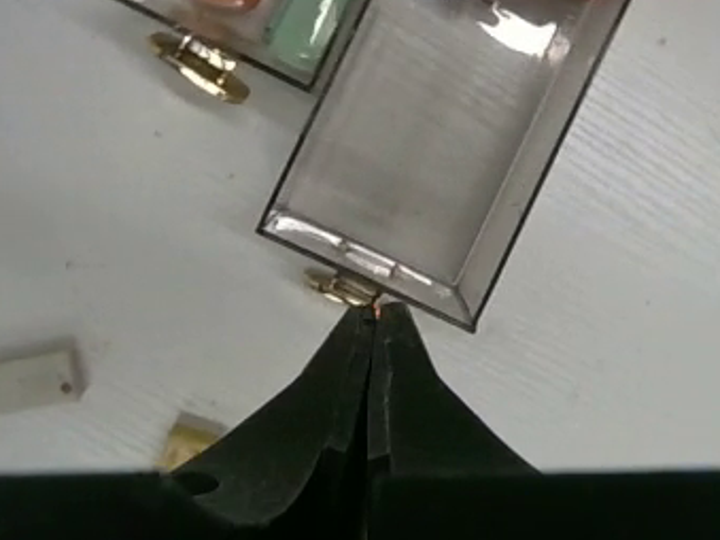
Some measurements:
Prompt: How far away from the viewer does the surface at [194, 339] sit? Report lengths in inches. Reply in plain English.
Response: The range from the camera to the surface at [194, 339] is 13.5 in.

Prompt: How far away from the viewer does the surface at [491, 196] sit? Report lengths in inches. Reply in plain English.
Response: The range from the camera to the surface at [491, 196] is 13.2 in.

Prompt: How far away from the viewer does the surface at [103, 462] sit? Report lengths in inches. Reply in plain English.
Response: The range from the camera to the surface at [103, 462] is 13.7 in.

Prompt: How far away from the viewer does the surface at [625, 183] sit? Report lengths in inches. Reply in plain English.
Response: The range from the camera to the surface at [625, 183] is 13.1 in.

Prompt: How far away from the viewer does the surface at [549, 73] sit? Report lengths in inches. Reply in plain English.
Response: The range from the camera to the surface at [549, 73] is 12.8 in.

